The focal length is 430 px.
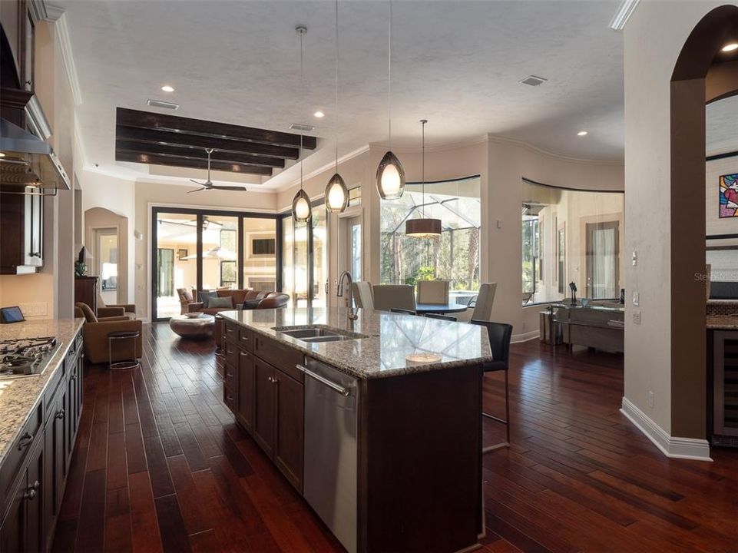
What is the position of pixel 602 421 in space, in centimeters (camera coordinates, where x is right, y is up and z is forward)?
(196, -121, 363)

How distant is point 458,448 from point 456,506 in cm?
26

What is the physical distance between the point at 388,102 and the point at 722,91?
336cm

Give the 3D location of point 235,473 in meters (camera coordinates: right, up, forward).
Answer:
(-0.86, -1.27, 2.78)

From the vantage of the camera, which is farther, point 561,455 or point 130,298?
point 130,298

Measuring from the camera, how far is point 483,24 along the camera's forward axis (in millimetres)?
3764

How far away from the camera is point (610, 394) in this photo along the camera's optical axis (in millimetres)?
4395

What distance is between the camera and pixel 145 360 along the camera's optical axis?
6117 millimetres

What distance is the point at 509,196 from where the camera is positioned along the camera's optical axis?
708cm

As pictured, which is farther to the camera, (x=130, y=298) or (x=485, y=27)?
(x=130, y=298)

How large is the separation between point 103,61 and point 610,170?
837cm

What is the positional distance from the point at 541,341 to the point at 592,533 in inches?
213

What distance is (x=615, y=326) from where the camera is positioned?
5.88 metres

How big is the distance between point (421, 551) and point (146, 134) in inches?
280

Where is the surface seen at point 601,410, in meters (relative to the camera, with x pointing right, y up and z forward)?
(2.10, -1.21, 3.90)

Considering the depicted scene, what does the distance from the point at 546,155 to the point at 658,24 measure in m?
4.78

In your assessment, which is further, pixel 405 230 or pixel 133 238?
pixel 133 238

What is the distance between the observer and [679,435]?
298cm

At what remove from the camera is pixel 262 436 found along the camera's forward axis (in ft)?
9.50

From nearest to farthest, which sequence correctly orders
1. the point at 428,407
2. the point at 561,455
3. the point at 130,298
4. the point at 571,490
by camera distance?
the point at 428,407 < the point at 571,490 < the point at 561,455 < the point at 130,298

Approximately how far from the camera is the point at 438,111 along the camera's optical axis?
5805mm

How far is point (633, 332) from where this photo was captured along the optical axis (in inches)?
142

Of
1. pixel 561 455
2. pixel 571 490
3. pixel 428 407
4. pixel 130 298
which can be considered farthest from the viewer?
pixel 130 298
